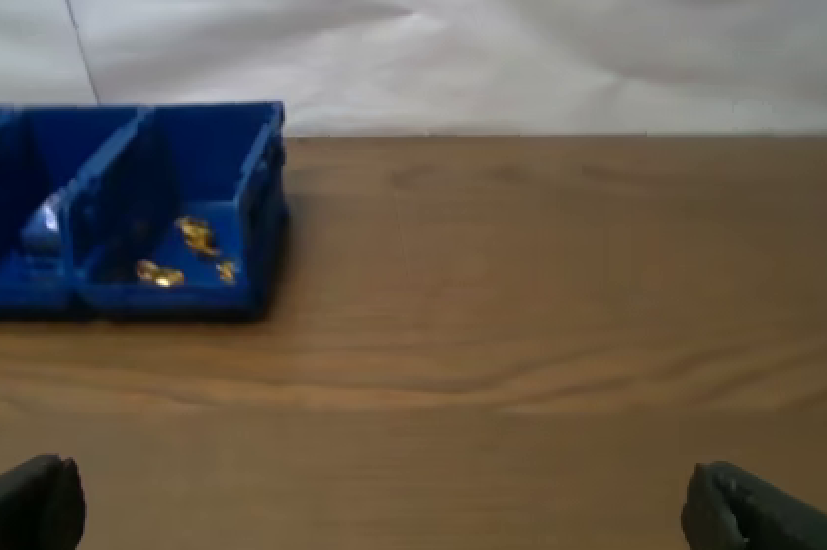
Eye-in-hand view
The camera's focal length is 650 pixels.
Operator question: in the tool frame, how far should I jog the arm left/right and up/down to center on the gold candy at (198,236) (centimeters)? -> 13.9 cm left; 12.3 cm down
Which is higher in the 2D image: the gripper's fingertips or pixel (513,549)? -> the gripper's fingertips
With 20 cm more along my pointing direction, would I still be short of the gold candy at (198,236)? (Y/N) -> Y
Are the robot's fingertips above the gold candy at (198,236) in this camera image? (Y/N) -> N
